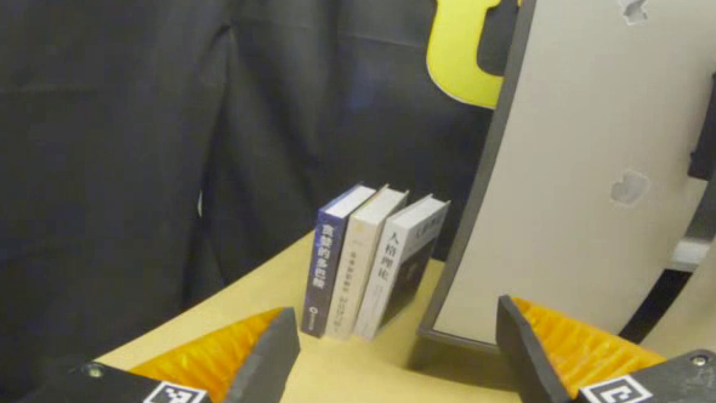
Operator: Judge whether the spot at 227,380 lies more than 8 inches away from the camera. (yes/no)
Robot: No.
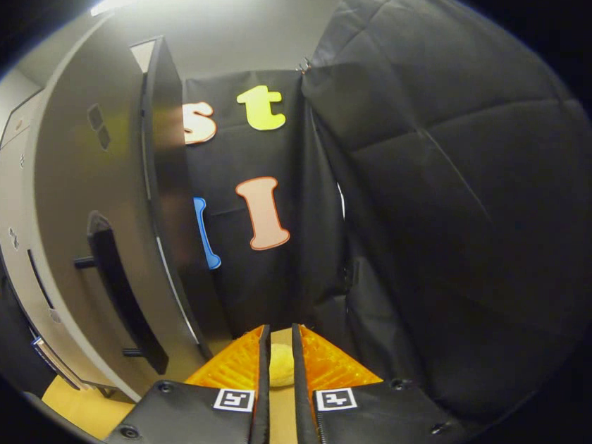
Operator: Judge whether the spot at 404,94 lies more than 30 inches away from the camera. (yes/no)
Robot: No.
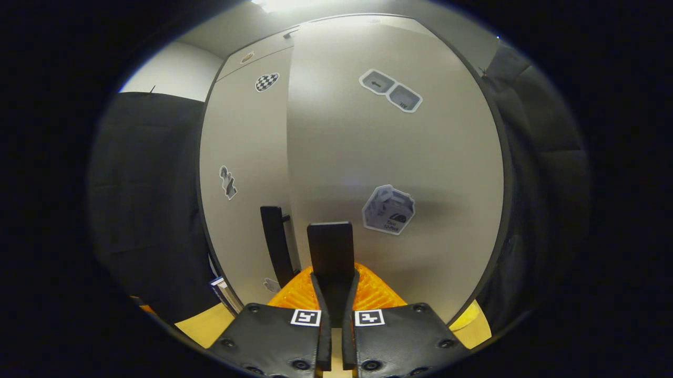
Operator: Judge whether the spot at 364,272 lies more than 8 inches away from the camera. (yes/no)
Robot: No.
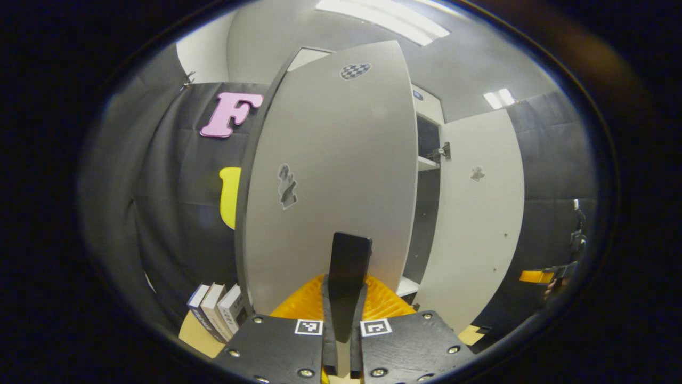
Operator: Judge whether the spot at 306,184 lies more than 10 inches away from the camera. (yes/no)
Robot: No.
